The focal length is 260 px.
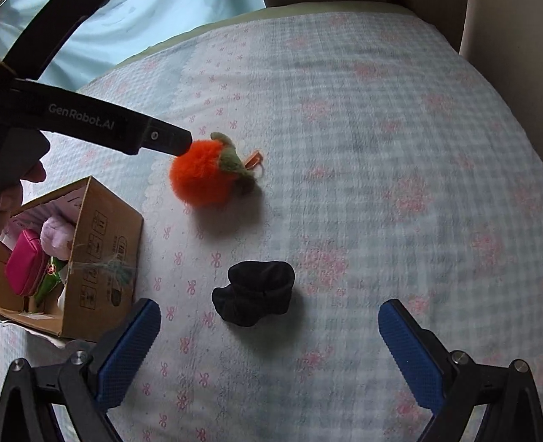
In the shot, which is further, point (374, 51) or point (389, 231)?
point (374, 51)

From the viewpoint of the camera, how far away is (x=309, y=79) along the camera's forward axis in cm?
33.4

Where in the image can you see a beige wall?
[541,2]

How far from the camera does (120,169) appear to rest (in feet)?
1.203

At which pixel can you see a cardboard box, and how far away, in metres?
(97, 260), 0.220 metres

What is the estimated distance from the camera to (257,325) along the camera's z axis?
0.219 metres

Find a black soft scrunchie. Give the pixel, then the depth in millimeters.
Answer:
[254,292], 196 millimeters

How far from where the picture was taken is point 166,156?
0.347 m

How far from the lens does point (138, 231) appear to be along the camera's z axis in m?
0.299

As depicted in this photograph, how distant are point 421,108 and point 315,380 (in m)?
0.330

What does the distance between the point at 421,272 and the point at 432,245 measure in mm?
29

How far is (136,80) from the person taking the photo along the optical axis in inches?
19.27

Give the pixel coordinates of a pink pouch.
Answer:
(25, 266)

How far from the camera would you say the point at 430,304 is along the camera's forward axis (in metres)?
0.185

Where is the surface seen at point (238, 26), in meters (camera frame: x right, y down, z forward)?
(-0.074, -0.448, 0.468)

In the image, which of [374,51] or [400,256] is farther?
[374,51]

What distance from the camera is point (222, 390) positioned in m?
0.199

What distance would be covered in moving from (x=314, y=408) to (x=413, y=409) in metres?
0.086

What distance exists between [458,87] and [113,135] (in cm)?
42.0

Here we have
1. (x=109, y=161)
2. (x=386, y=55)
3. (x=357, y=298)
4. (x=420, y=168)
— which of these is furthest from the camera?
(x=109, y=161)

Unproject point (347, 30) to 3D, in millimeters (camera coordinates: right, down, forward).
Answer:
(146, -364, 379)
